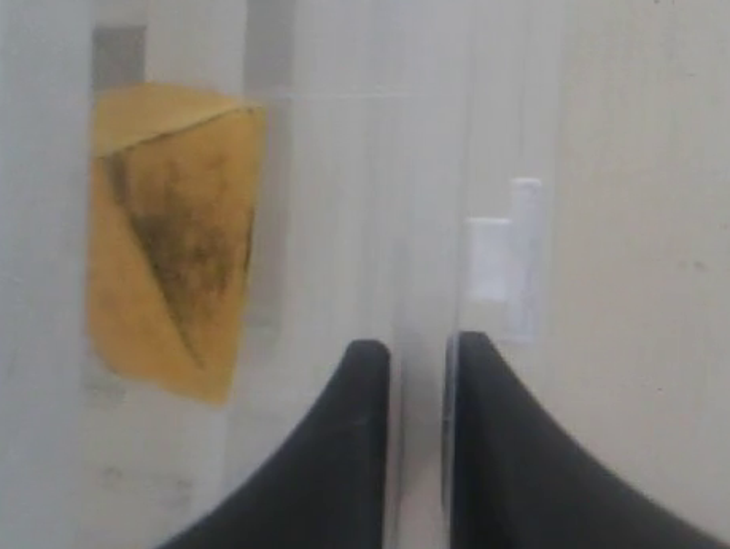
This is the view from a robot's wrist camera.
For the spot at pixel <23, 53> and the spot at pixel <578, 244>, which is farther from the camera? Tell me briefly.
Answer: The spot at pixel <578, 244> is more distant.
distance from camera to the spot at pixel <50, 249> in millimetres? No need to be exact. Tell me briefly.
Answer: It's about 123 mm away.
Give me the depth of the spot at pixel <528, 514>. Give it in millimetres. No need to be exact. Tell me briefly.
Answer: About 76 mm.
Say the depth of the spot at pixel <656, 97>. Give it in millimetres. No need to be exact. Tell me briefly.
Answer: Around 301 mm.
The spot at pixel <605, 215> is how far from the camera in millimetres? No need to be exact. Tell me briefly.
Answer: Looks like 309 mm.
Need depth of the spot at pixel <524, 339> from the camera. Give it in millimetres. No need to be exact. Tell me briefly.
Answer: Roughly 318 mm from the viewpoint.
